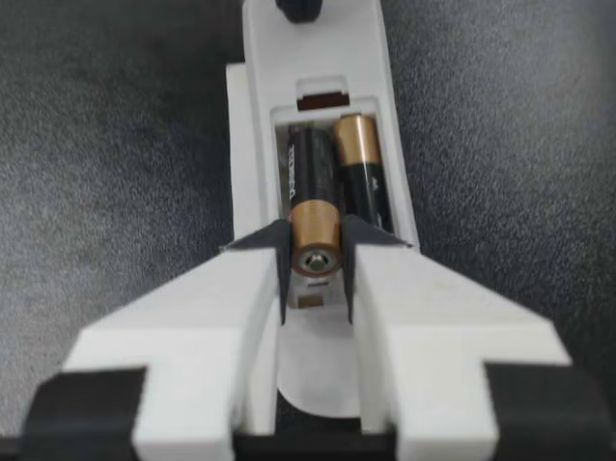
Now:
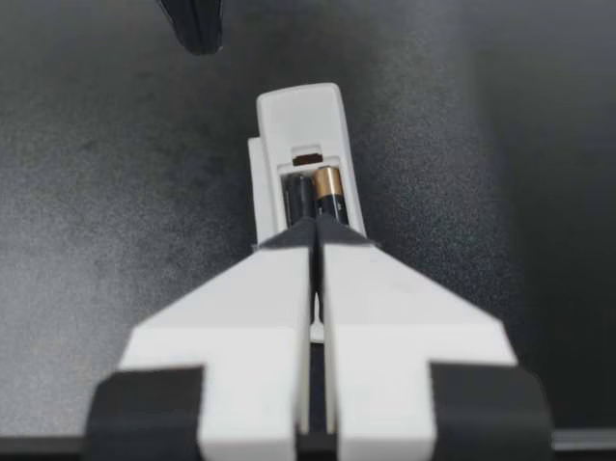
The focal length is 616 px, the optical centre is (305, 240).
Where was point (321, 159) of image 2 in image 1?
[346, 101]
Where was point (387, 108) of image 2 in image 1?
[450, 27]
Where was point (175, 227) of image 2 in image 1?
[100, 202]
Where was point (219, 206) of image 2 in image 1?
[174, 173]
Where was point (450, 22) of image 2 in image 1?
out of view
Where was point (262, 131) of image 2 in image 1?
[248, 54]
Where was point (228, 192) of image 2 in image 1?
[189, 150]
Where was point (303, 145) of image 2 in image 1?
[317, 76]
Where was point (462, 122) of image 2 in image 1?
[571, 54]
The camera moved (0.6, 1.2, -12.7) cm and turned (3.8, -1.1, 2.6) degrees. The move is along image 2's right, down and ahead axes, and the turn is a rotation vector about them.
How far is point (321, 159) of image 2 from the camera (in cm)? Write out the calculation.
In image 1: (346, 101)
Lens distortion: small
Without the rotation = (346, 101) rotated by (-3.8, 1.1, -2.6) degrees = (352, 141)
Parallax in x = 352 - 321 = 31 px
Pixels from centre = 352 - 305 = 47 px
Depth = (focal length × move right - pixels from centre × move ahead) / parallax = (616 × 0.6 - 47 × (-12.7)) / 31 = (369.6 - (-596.9)) / 31 = 966.5 / 31 = 31.2 cm
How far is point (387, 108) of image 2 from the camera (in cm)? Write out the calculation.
In image 1: (450, 27)
Lens distortion: small
Without the rotation = (450, 27) rotated by (-3.8, 1.1, -2.6) degrees = (451, 64)
Parallax in x = 451 - 387 = 64 px
Pixels from centre = 451 - 305 = 146 px
Depth = (focal length × move right - pixels from centre × move ahead) / parallax = (616 × 0.6 - 146 × (-12.7)) / 64 = (369.6 - (-1854.2)) / 64 = 2223.8 / 64 = 34.7 cm
